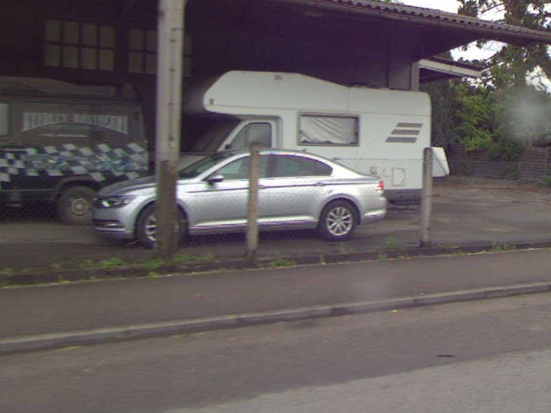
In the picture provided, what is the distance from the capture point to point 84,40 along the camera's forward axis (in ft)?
46.2

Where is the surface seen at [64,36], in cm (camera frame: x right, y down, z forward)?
(-430, -341, 1402)

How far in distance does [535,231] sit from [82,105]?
8238 millimetres

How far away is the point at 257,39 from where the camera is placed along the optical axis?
15326 mm

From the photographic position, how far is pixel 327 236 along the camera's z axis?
938 cm

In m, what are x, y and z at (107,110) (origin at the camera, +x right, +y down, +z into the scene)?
(-2.93, -1.66, 12.03)

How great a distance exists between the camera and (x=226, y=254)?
8736 millimetres

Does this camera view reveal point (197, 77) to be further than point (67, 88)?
Yes

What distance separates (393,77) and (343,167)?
6.78 m

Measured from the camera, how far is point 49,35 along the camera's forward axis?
1392 cm

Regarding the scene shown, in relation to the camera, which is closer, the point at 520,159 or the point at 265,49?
the point at 265,49

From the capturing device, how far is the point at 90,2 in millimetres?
14078

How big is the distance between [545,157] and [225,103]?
2582 centimetres

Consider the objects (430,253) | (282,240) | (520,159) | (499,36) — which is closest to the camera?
(430,253)

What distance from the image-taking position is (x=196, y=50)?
1487 centimetres

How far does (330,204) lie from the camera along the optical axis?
415 inches

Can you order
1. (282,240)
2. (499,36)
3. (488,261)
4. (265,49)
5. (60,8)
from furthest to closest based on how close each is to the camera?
(265,49) → (60,8) → (499,36) → (282,240) → (488,261)

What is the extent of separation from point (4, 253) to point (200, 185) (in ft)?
8.59

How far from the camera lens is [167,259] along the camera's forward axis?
846 cm

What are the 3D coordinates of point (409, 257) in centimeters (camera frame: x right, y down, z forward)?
(194, 72, 921)

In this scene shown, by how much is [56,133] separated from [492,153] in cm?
2890

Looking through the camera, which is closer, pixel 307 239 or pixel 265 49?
pixel 307 239

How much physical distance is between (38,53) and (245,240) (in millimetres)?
7416
